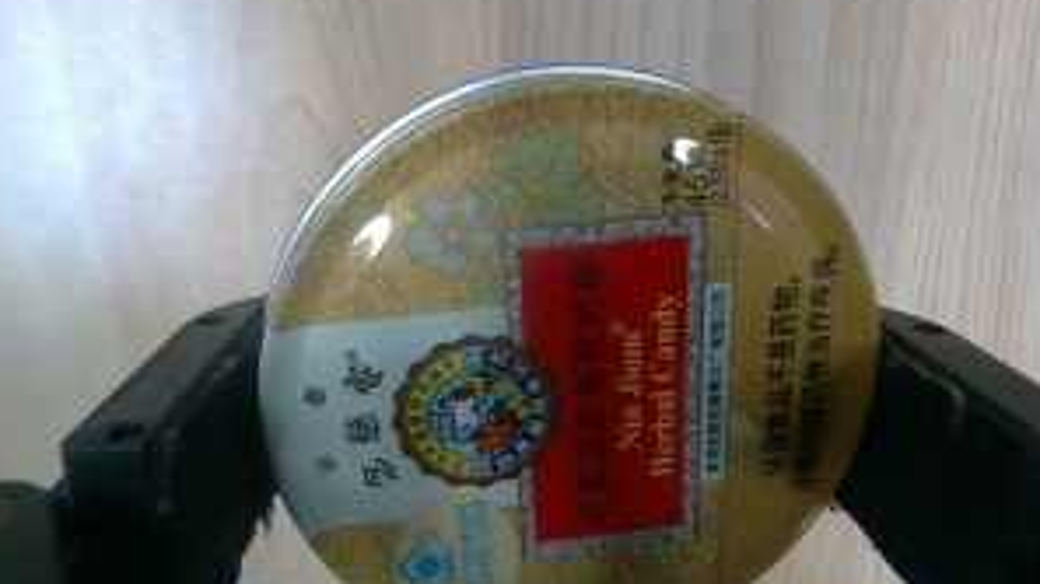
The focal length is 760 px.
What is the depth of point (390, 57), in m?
0.170
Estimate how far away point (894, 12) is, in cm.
18.7
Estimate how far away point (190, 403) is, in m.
0.073
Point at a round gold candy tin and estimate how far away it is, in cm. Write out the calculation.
Pixel: (569, 337)
Endpoints: (264, 358), (873, 358)
Apparent size = 873 - 264 = 609 px
Physical size ~ 6.7 cm
Depth = focal length * physical size / apparent size = 760 * 6.7 / 609 = 8.4 cm
